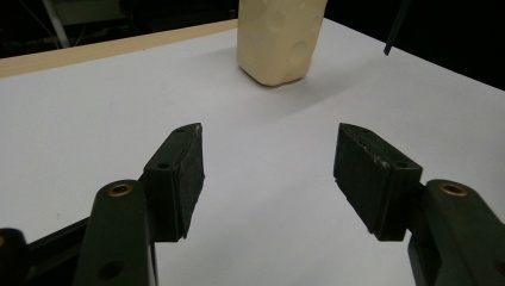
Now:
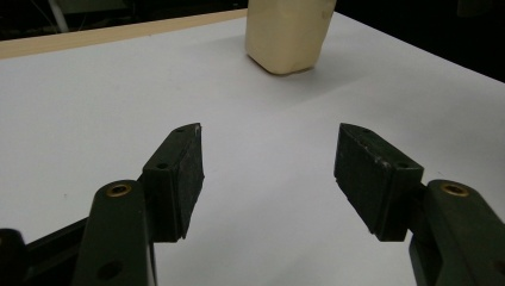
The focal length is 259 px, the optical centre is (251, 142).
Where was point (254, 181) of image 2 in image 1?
[244, 196]
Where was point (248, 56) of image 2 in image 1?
[240, 68]
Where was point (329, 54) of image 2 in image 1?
[320, 64]
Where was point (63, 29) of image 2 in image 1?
[63, 40]
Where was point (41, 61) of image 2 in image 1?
[35, 78]
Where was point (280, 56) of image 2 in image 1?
[271, 68]
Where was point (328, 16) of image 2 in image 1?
[317, 27]
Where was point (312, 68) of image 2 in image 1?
[303, 78]
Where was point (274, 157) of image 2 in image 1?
[264, 171]
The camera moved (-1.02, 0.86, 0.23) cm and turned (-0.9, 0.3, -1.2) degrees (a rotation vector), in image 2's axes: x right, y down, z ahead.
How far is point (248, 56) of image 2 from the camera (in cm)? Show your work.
Same point in image 1: (240, 68)
Lens distortion: small
With the camera's turn undone = (240, 68) rotated by (0.9, -0.3, 1.2) degrees = (240, 63)
Shift in x = 240 − 248 = -8 px, too small to triangulate
Estimated depth ≈ 35.8 cm
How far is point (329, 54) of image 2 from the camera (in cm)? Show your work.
Same point in image 1: (320, 64)
Lens distortion: small
With the camera's turn undone = (320, 64) rotated by (0.9, -0.3, 1.2) degrees = (321, 61)
Shift in x = 321 − 329 = -8 px, too small to triangulate
Estimated depth ≈ 39.3 cm
